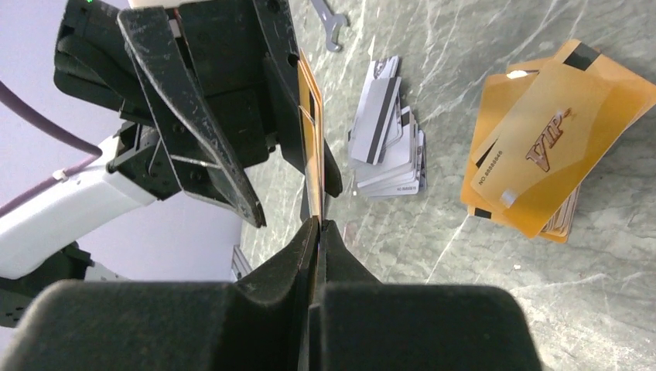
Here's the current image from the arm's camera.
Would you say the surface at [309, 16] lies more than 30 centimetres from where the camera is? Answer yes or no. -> yes
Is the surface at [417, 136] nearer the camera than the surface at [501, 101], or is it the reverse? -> surface at [501, 101]
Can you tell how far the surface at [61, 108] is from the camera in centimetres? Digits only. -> 67.5
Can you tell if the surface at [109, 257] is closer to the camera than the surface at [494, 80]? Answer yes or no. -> no
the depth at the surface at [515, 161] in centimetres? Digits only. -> 19.5
